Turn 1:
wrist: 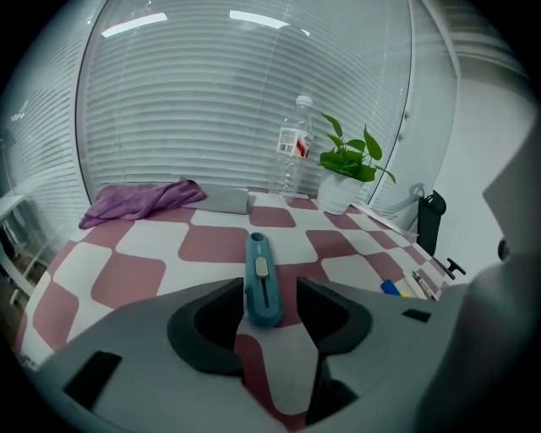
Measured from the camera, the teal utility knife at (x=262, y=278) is 11.3 centimeters away.
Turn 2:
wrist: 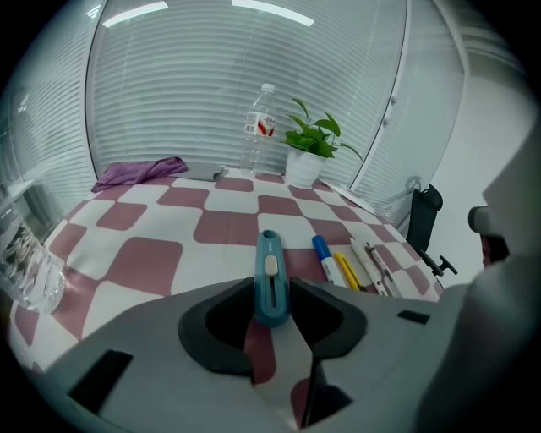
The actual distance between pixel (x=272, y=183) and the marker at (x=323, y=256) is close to 23.0 centimeters.
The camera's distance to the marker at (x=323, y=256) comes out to 15.0 centimeters.
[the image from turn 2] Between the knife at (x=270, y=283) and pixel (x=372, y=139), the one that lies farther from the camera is pixel (x=372, y=139).
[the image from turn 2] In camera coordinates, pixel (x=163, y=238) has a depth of 12.8 centimeters.
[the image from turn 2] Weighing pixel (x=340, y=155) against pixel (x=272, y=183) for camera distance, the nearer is pixel (x=272, y=183).
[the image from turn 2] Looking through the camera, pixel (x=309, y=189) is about 35.8 centimeters away.
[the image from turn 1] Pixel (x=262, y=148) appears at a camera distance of 31.2 centimeters.
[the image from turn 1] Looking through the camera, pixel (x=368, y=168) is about 21.4 centimeters away.
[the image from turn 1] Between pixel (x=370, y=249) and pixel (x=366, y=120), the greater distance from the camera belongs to pixel (x=366, y=120).
